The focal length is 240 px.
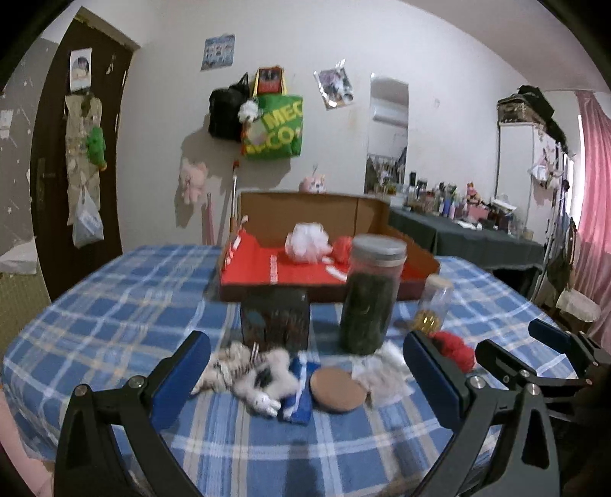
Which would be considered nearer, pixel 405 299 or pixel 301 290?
pixel 301 290

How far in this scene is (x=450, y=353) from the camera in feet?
0.701

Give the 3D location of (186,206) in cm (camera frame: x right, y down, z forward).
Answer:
(-77.5, -38.0, 134.3)

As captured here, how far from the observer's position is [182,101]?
1070 mm

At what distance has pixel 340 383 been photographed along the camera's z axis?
19.5 centimetres

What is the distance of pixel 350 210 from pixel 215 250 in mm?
346

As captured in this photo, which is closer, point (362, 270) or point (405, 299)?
point (362, 270)

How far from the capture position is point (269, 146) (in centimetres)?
111.4

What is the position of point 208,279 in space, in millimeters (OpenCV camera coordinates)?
(-175, 25, 395)

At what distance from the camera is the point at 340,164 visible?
1364 mm

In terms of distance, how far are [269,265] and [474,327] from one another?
394 millimetres

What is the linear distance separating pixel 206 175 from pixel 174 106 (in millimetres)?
557

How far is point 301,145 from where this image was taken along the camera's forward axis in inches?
50.92

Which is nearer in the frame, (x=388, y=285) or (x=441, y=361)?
(x=441, y=361)

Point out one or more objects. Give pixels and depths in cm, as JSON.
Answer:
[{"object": "flat tan disc", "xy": [337, 389], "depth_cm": 18.7}, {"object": "white fluffy ball", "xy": [307, 242], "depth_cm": 46.3}, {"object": "dark square tin", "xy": [274, 316], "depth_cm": 21.8}, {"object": "small red yarn ball", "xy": [341, 247], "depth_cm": 48.7}]

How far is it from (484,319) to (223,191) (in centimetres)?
142.7

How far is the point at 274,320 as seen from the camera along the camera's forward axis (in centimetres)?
22.0

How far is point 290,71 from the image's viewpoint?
109.1 centimetres
